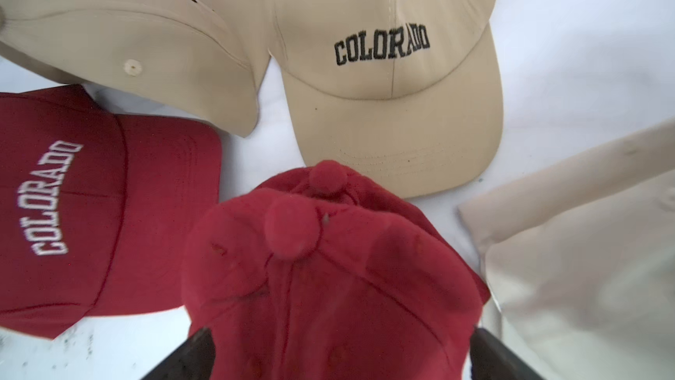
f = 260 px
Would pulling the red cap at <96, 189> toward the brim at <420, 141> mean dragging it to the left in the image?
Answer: No
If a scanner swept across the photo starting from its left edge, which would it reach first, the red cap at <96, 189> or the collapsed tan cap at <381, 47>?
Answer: The red cap
